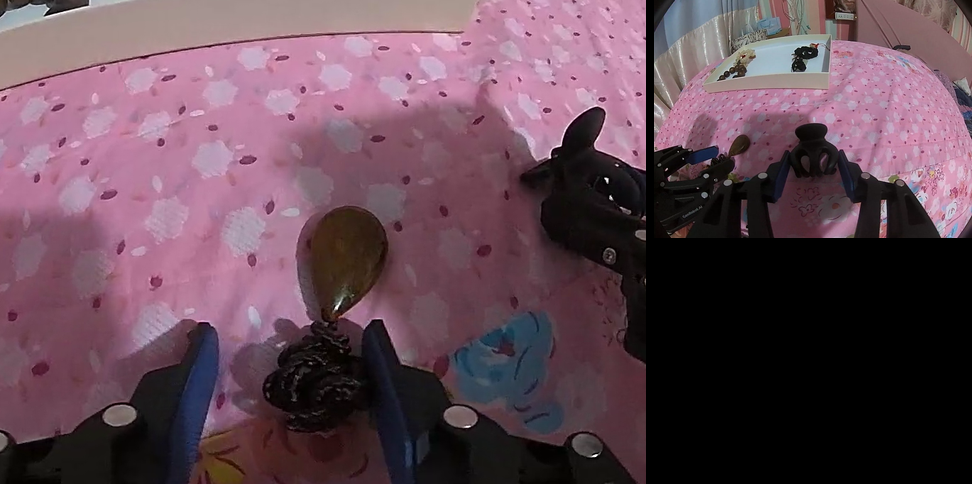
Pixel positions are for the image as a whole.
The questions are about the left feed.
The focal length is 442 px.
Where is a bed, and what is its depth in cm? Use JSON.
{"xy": [5, 235], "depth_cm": 13.9}
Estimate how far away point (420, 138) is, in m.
0.173
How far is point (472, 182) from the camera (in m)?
0.163
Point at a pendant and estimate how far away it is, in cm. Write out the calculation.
Location: (337, 303)
Edge pixels: (305, 261), (383, 267)
Apparent span = √((383 − 305)² + (267 − 261)²) = 78 px
Actual span ≈ 2.5 cm
Distance = focal length × actual span ÷ apparent span = 442 × 2.5 ÷ 78 = 14.2 cm
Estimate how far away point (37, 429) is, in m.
0.107
